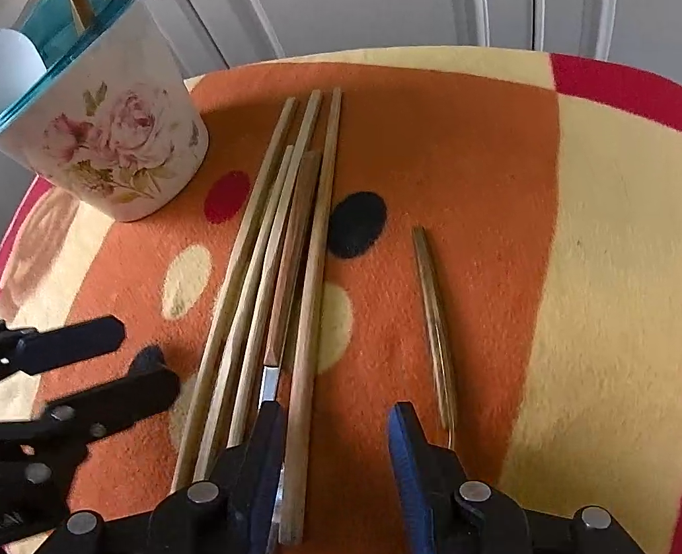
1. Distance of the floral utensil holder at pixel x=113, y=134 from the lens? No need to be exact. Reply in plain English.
Close to 176 millimetres.
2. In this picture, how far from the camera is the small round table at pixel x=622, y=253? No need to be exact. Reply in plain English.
148 millimetres or so.
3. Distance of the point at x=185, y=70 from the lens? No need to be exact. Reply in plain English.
Estimated at 577 millimetres.
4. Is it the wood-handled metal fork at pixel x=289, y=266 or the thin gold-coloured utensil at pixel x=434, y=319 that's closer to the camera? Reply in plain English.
Going with the thin gold-coloured utensil.
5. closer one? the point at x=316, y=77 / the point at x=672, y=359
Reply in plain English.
The point at x=672, y=359 is the nearer one.
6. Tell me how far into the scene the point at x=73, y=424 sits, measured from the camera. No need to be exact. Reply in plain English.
100 millimetres from the camera.
